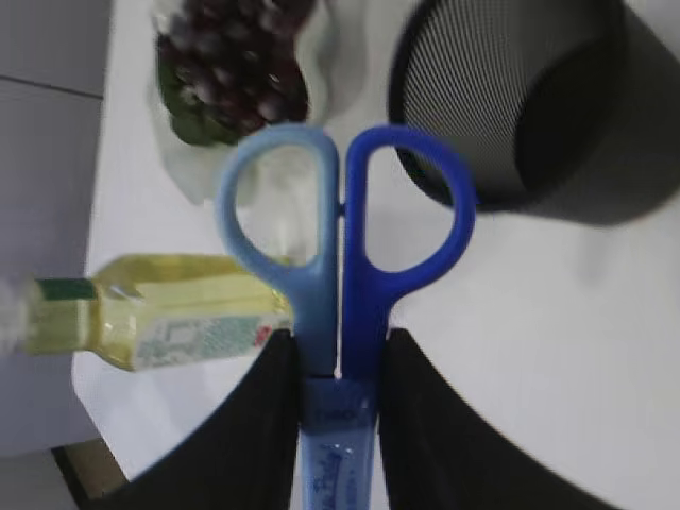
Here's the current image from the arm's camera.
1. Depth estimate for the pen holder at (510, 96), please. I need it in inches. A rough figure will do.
That's 10in.
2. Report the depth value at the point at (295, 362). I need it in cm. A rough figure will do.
Around 10cm.
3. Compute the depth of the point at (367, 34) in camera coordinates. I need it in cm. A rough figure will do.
Its depth is about 35cm.
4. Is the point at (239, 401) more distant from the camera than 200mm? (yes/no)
no
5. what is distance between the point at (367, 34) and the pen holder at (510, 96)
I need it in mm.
~137mm
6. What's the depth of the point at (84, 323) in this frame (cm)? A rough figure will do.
The point at (84, 323) sits about 30cm away.
